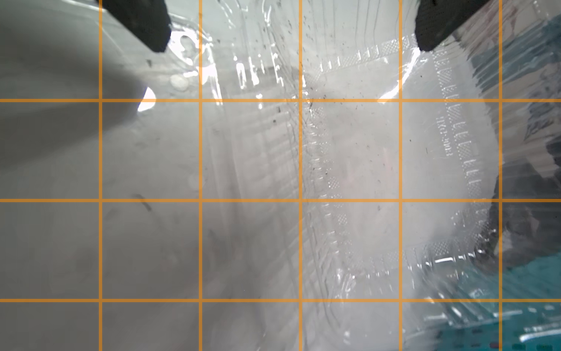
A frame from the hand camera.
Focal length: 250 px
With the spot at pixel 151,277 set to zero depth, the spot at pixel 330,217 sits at 67 mm.
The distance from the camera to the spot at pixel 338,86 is 204 mm.
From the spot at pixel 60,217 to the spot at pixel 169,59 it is 76 mm.
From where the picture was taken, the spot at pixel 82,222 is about 90 mm away.
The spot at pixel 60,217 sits 87 mm from the camera.
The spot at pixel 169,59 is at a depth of 122 mm.
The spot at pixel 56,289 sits 82 mm from the camera.
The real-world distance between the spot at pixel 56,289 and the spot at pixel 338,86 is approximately 197 mm.
